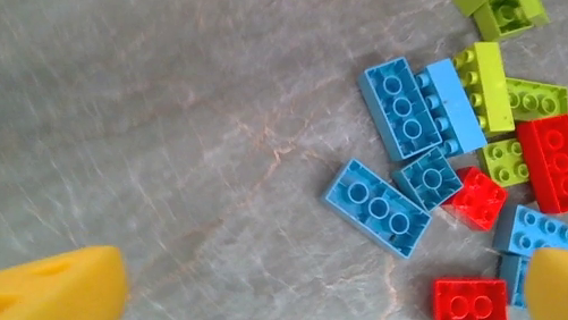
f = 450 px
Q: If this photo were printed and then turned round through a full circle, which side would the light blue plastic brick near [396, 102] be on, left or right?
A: Right
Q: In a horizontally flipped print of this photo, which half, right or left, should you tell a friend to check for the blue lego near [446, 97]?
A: Left
